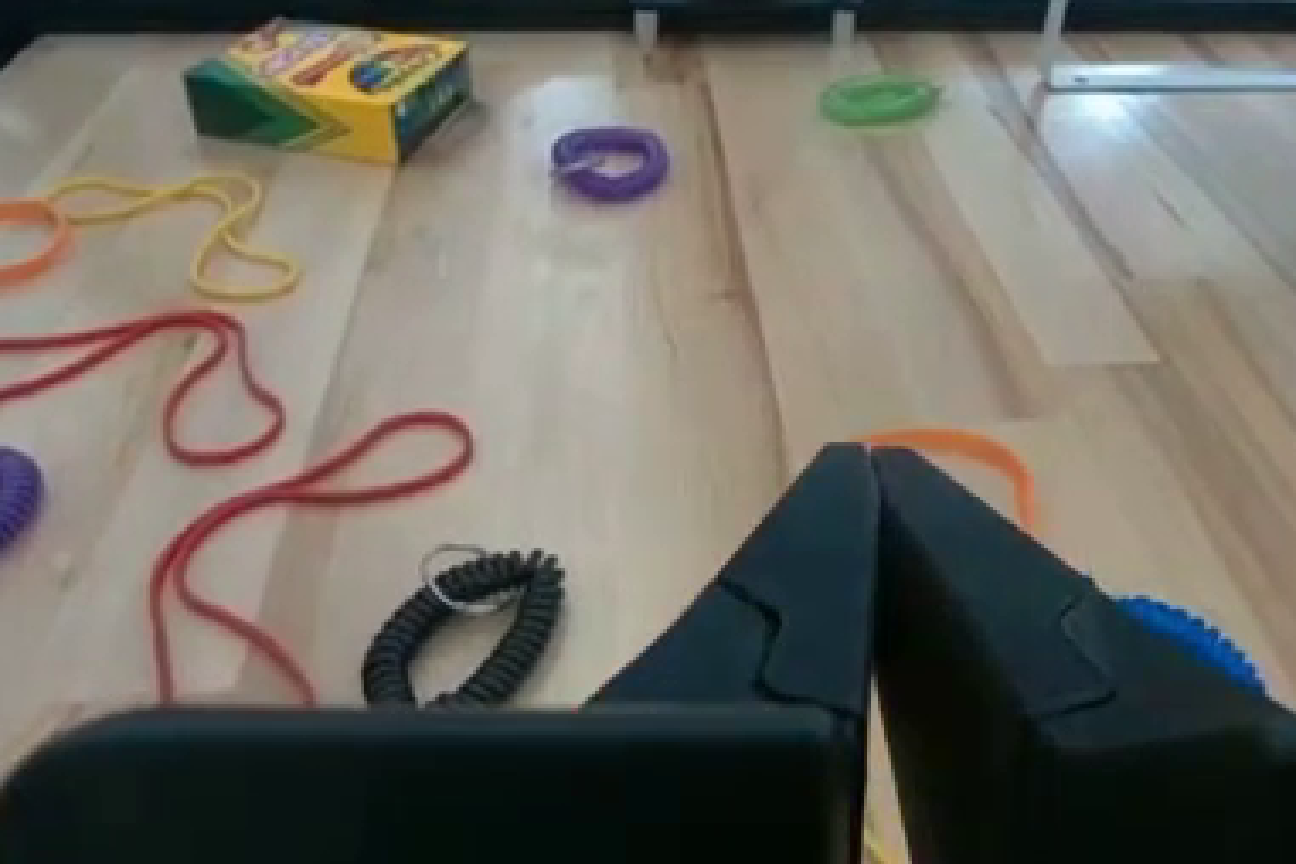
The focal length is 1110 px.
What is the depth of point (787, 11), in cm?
59.8
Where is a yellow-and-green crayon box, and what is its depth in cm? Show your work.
Position in the image: (331, 90)
Edge pixels: (185, 75), (459, 105)
Apparent span = √((459 - 185)² + (105 - 75)²) = 276 px
Real span ≈ 11.2 cm
Distance from the camera = focal length × real span / apparent span = 1110 × 11.2 / 276 = 45.0 cm
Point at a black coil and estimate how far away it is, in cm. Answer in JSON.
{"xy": [484, 579], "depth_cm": 27.0}
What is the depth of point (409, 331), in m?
0.367
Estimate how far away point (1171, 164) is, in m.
0.506
